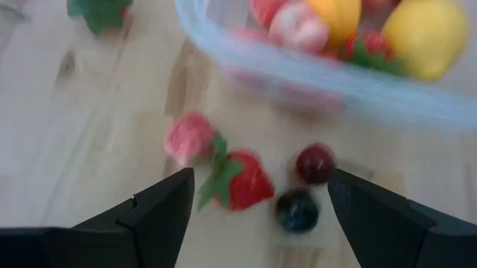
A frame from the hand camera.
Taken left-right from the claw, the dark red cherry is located 0.030 m to the right.
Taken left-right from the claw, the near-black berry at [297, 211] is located 0.019 m to the right.
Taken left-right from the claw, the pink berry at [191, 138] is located 0.035 m to the left.
